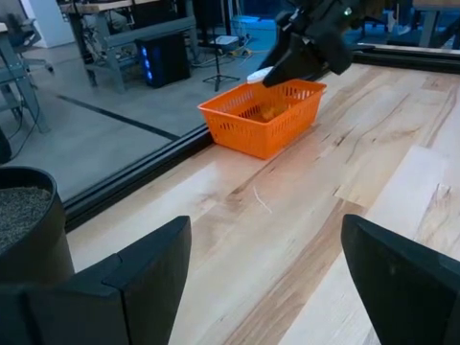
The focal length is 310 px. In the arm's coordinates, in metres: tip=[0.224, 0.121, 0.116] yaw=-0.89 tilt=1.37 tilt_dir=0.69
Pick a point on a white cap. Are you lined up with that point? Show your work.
White cap: pixel (256, 77)
Where the gripper would land if lowered vertically: below the image
Offset right in the image ~ 0.009 m
Offset up in the image ~ 0.358 m
Image right, in the arm's axes = (cos(yaw), sin(yaw)) = (cos(-0.89), sin(-0.89)) = (0.629, -0.777)
Image up, in the arm's axes = (-sin(yaw), cos(yaw)) = (0.777, 0.629)
Move = offset right * image right + offset up * image up = 0.009 * (0.629, -0.777) + 0.358 * (0.777, 0.629) = (0.284, 0.218) m
New position = tip + move = (0.224, 0.121) + (0.284, 0.218) = (0.508, 0.339) m
Distance to move = sqrt(0.284**2 + 0.218**2) = 0.358 m
Lined up (within 0.02 m)? 0.358 >= 0.02, so no
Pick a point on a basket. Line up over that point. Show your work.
Basket: pixel (252, 137)
Where the gripper would land if lowered vertically: below the image
Offset right in the image ~ -0.001 m
Offset up in the image ~ 0.262 m
Image right, in the arm's axes = (cos(yaw), sin(yaw)) = (cos(-0.89), sin(-0.89)) = (0.629, -0.777)
Image up, in the arm's axes = (-sin(yaw), cos(yaw)) = (0.777, 0.629)
Move = offset right * image right + offset up * image up = -0.001 * (0.629, -0.777) + 0.262 * (0.777, 0.629) = (0.203, 0.166) m
New position = tip + move = (0.224, 0.121) + (0.203, 0.166) = (0.427, 0.287) m
Distance to move = sqrt(0.203**2 + 0.166**2) = 0.262 m
Lined up already (within 0.02 m)? 0.262 >= 0.02, so no
